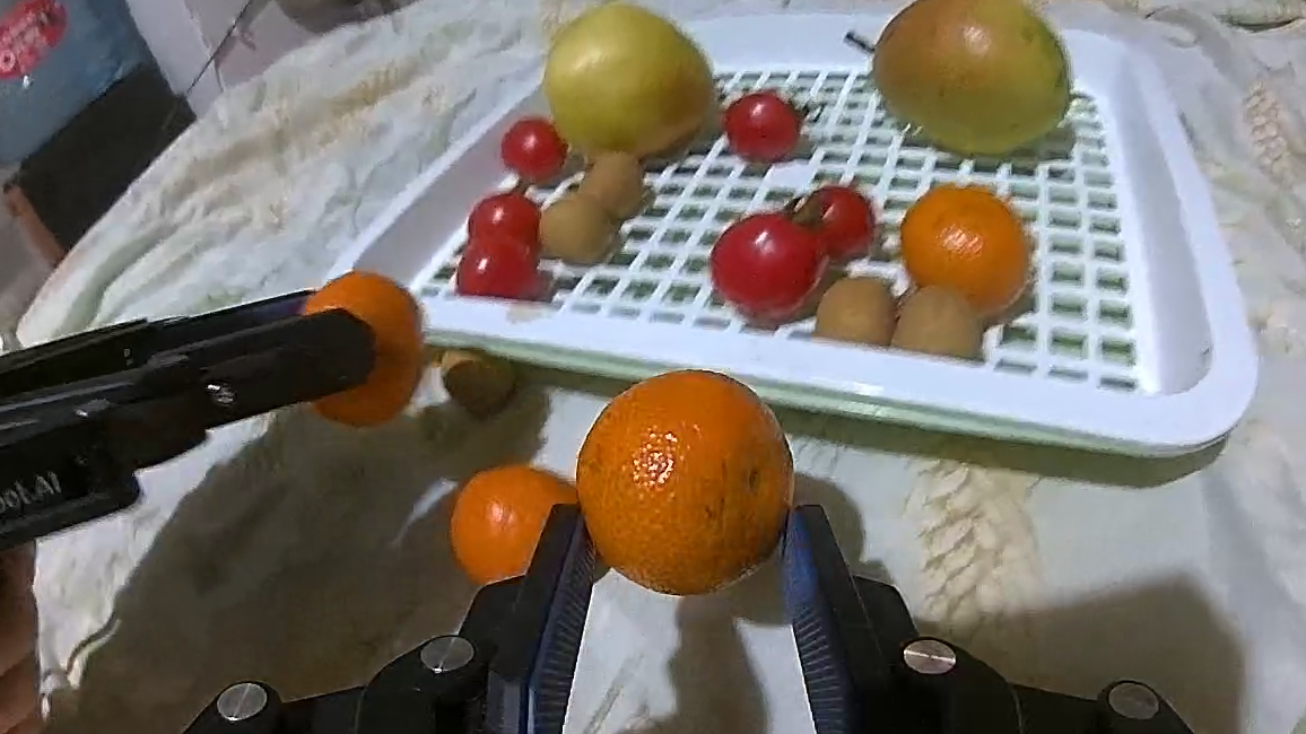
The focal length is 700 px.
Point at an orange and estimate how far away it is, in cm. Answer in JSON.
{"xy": [687, 460], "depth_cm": 10.5}
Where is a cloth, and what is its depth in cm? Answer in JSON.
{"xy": [286, 561], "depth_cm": 19.5}
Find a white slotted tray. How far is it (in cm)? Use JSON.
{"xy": [1126, 348], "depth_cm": 17.6}
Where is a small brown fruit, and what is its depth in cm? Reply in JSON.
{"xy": [939, 322], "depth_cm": 16.9}
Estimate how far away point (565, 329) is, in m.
0.193
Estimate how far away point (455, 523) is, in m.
0.168
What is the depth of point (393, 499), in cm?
20.6
